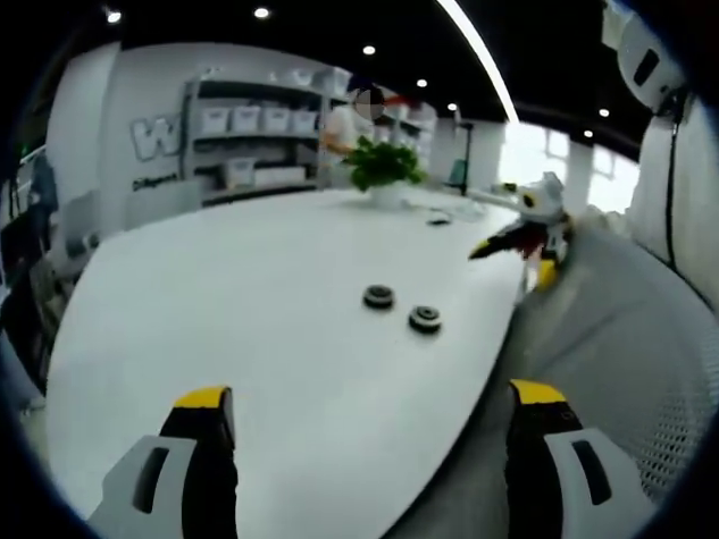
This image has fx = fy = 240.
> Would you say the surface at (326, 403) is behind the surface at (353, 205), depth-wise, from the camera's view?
No.
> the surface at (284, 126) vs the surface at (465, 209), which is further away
The surface at (284, 126).
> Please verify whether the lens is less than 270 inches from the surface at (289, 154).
Yes.
